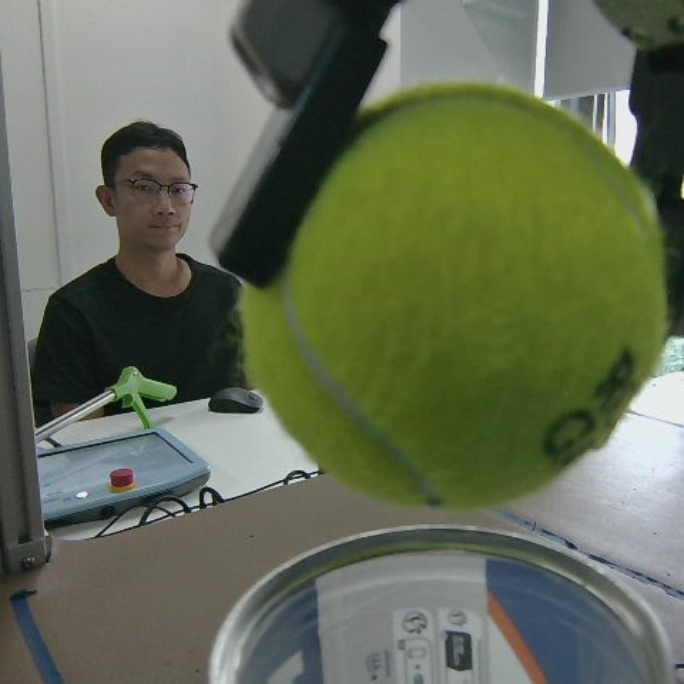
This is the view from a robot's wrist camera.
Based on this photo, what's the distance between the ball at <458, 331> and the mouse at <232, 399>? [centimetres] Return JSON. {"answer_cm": 120.4}
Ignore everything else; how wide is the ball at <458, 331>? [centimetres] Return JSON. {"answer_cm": 8.5}
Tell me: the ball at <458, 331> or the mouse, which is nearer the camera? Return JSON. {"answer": "ball"}
